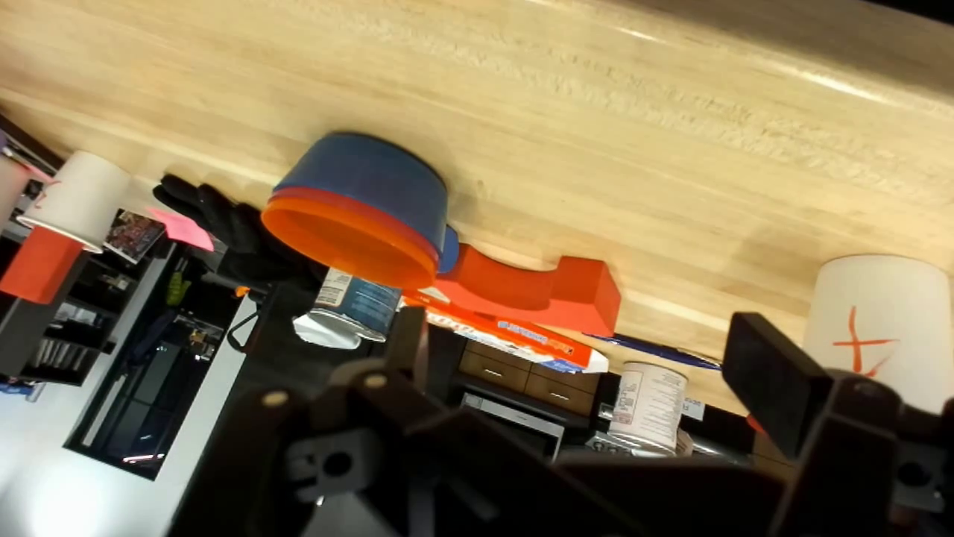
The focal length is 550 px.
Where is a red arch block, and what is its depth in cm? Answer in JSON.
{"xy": [564, 297], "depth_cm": 39.3}
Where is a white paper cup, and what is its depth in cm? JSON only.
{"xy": [74, 207], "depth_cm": 53.0}
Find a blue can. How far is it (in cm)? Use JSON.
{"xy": [355, 304], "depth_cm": 49.1}
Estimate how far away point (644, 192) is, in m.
0.29
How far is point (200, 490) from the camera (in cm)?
8.3
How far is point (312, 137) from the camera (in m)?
0.34
